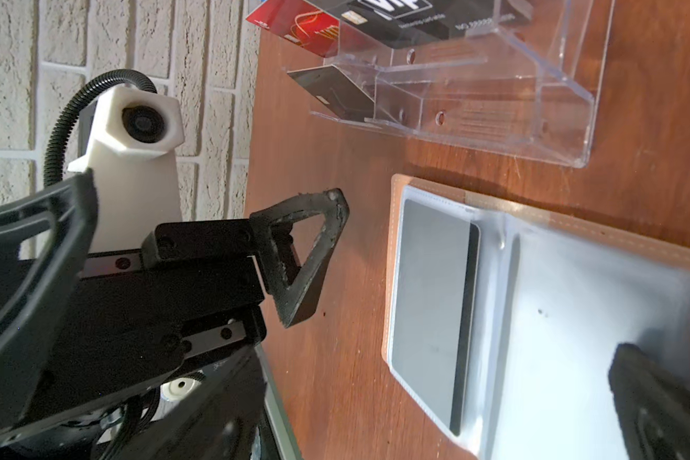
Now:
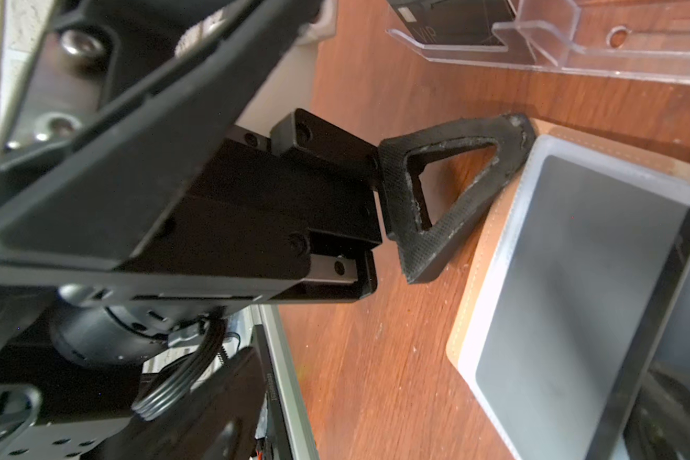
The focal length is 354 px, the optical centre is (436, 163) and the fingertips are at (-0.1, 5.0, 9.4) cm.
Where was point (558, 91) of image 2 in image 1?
[419, 150]
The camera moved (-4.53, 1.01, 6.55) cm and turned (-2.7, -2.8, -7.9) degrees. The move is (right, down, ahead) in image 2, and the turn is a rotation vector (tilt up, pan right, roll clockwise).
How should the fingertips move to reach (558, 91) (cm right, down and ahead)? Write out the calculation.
Match in image 1: (419, 150)
Lens distortion: small
Corrected for the turn = (419, 150) rotated by (2.7, 2.8, 7.9) degrees = (439, 132)
Disparity in x = 439 − 558 = -119 px
Pixels from centre = 439 − 436 = 3 px
Depth = (focal length × move right − pixels from centre × move ahead) ÷ disparity = (354 × (-4.53) − 3 × 6.55) ÷ (-119) = (-1603.62 − 19.65) ÷ (-119) = -1623.27 ÷ (-119) = 13.6 cm
Right of the camera ≈ 4.7 cm
Down from the camera ≈ -2.6 cm
Offset = (right, down, depth) − fingertips = (4.7, -2.6, 13.6) − (-0.1, 5.0, 9.4) = (4.8, -7.6, 4.2) cm
If I closed now, would that point be between the fingertips? no
